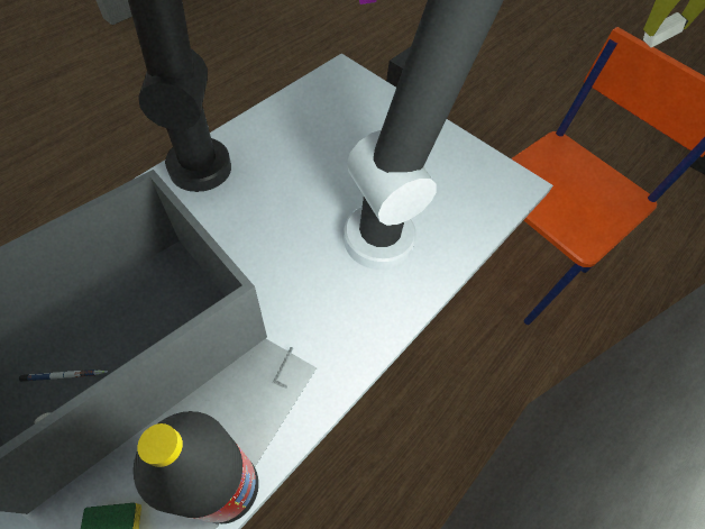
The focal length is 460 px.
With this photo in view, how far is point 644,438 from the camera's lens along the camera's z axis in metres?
0.627

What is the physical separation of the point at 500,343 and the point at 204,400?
129.9cm

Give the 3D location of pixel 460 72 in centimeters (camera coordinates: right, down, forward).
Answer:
(12.6, -22.3, 53.5)

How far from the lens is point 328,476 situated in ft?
4.748

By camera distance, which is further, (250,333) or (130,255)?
(130,255)

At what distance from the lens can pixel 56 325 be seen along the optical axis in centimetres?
72.5

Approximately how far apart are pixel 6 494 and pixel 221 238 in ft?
1.534

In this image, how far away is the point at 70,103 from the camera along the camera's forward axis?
224.5cm

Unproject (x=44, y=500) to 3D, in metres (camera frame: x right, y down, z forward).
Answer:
(-0.403, 0.308, 0.599)

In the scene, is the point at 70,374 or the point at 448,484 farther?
the point at 448,484

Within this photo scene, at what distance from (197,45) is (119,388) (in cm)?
249.7

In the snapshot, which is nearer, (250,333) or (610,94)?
(250,333)

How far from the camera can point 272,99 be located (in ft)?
3.419

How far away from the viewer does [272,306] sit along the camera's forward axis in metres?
0.772

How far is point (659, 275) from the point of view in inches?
75.92

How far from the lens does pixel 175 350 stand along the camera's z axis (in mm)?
569

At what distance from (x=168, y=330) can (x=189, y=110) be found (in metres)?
0.353

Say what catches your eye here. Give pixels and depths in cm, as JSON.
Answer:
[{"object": "pen", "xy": [60, 375], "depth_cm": 67.6}, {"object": "block", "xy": [666, 29], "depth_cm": 70.9}, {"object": "bottle", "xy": [194, 470], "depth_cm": 39.0}]
